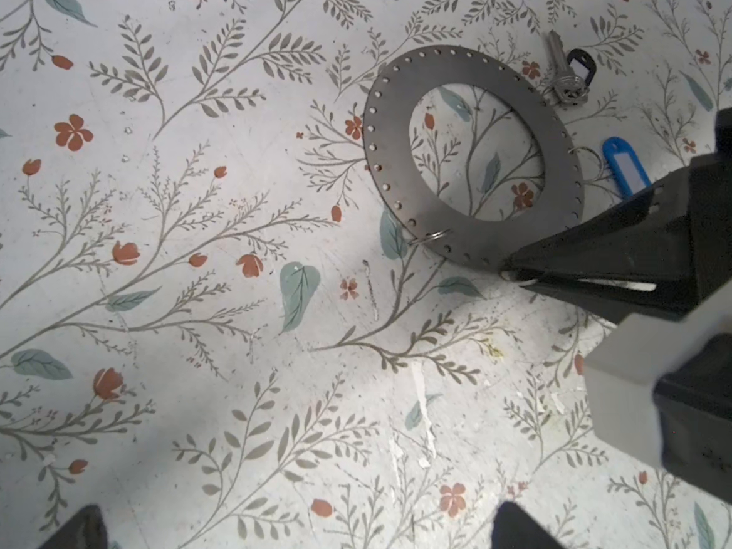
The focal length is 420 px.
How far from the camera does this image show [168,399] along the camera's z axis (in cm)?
16.4

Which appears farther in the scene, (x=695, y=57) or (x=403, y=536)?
(x=695, y=57)

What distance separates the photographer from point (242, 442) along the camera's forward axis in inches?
6.74

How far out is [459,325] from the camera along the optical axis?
228mm

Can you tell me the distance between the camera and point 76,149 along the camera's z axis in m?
0.177

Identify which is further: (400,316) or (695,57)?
(695,57)

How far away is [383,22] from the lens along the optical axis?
268 millimetres

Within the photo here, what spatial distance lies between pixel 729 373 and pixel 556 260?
0.339 feet

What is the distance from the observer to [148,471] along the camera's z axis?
0.506 feet

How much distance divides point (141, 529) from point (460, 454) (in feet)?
0.469

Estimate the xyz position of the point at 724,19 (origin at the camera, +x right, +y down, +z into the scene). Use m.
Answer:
(0.284, -0.193, 0.402)

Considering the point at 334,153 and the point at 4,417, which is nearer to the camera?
the point at 4,417

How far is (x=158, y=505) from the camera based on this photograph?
0.153 metres

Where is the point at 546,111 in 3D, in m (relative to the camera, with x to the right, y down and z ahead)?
(0.111, -0.096, 0.295)

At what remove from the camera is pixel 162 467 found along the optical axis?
157mm

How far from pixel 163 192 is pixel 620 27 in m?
0.347

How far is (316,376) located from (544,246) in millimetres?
124
